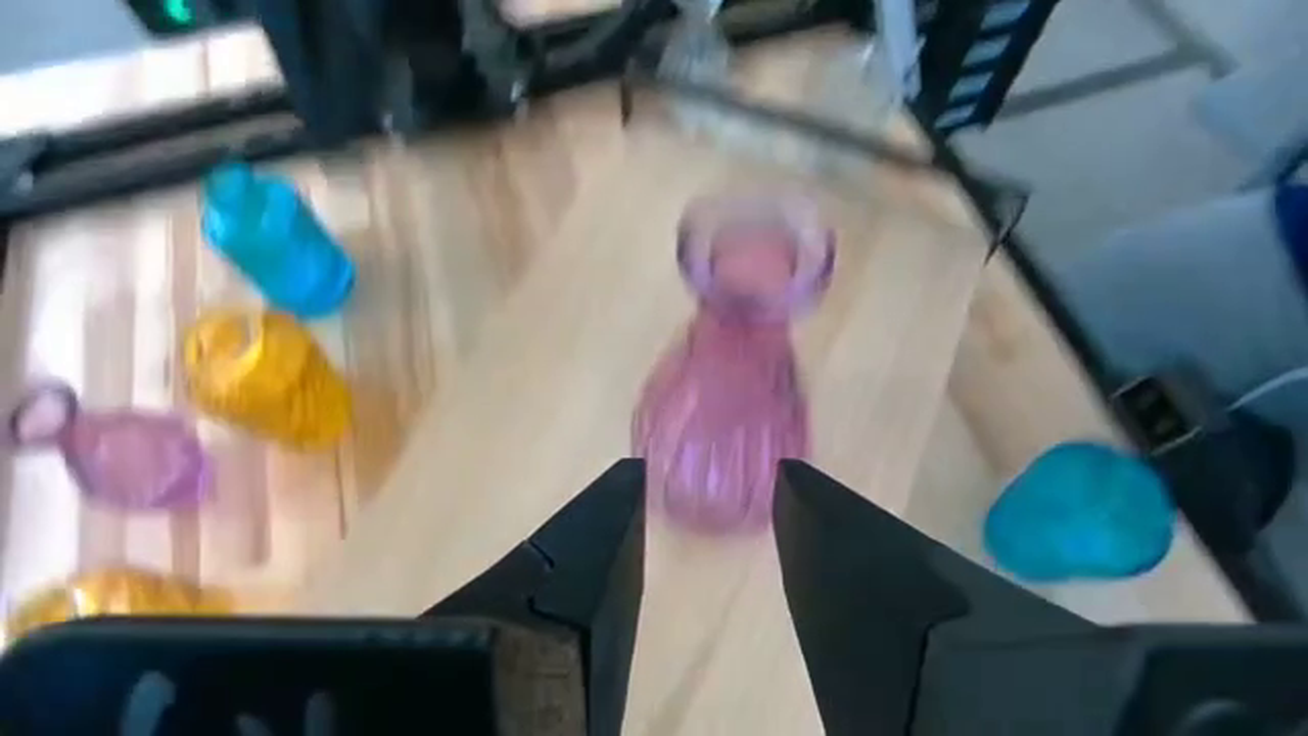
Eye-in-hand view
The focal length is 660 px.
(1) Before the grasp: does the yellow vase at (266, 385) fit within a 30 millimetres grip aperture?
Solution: No
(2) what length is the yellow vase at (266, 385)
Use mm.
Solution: In the real world, the longest dimension of the yellow vase at (266, 385) is about 99 millimetres.
